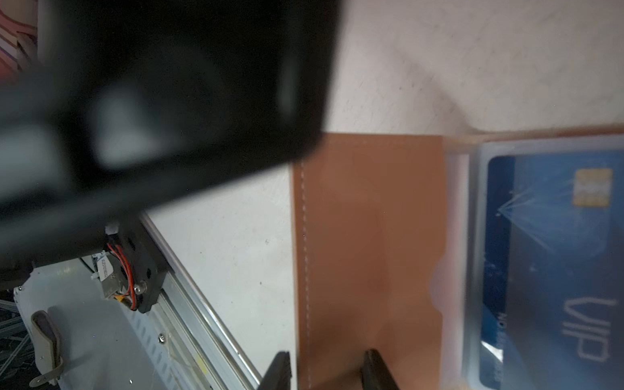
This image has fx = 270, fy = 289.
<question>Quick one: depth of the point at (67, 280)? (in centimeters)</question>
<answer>42.4 cm or so.</answer>
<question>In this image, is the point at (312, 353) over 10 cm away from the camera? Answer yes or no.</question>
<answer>No</answer>
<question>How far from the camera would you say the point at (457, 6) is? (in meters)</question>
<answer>The camera is 0.105 m from the point at (457, 6).</answer>
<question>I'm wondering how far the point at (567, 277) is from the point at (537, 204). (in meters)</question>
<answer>Somewhere around 0.025 m.</answer>
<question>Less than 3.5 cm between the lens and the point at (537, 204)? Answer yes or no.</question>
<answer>No</answer>
